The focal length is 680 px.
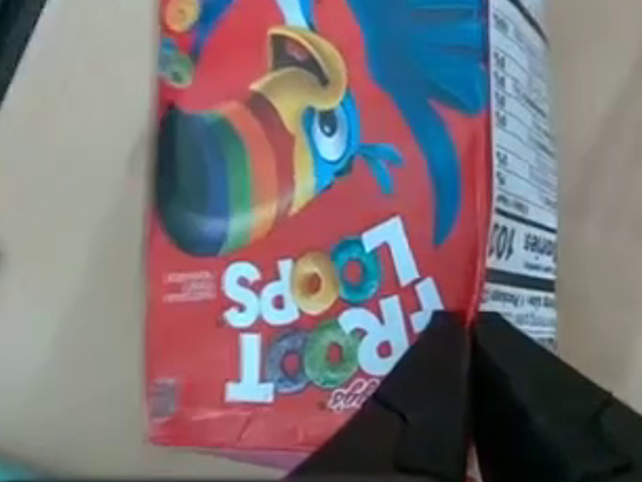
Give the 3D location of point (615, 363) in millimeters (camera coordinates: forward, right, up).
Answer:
(155, 70, -29)

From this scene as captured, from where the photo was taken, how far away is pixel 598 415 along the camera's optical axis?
6.7 centimetres

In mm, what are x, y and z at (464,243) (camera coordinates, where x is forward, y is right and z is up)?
(108, 23, 0)

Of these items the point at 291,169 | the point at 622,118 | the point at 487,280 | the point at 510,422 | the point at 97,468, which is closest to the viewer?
the point at 510,422

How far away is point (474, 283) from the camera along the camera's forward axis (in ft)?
0.35

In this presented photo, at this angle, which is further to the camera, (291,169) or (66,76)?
(66,76)

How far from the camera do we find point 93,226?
19.8 centimetres

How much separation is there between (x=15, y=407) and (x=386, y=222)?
137 mm

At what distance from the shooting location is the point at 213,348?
0.432 feet

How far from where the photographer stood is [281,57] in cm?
13.1

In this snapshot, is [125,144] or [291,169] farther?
[125,144]

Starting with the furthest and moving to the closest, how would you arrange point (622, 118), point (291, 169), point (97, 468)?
point (97, 468), point (622, 118), point (291, 169)

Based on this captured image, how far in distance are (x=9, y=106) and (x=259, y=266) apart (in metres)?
0.12

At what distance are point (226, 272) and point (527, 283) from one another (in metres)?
0.06

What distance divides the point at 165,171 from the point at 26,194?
8.1cm

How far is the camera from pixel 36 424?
0.652 ft

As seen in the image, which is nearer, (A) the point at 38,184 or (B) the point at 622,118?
(B) the point at 622,118

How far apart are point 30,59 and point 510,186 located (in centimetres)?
15.6

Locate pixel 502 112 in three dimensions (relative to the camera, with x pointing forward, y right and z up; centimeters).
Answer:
(11.2, 3.1, 2.2)

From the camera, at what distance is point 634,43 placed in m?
0.16

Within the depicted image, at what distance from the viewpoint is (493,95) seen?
0.361ft

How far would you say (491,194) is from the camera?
0.11 metres

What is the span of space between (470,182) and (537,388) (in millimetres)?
43
